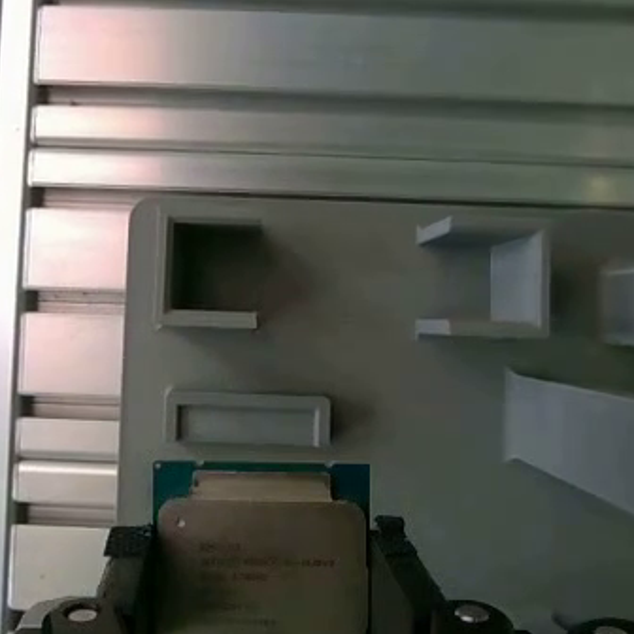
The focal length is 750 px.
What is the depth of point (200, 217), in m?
0.238
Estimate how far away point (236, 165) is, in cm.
28.2
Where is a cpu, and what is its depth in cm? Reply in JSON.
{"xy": [257, 595], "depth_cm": 14.8}
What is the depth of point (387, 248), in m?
0.273
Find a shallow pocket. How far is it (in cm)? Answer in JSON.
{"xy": [248, 419], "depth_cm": 25.9}
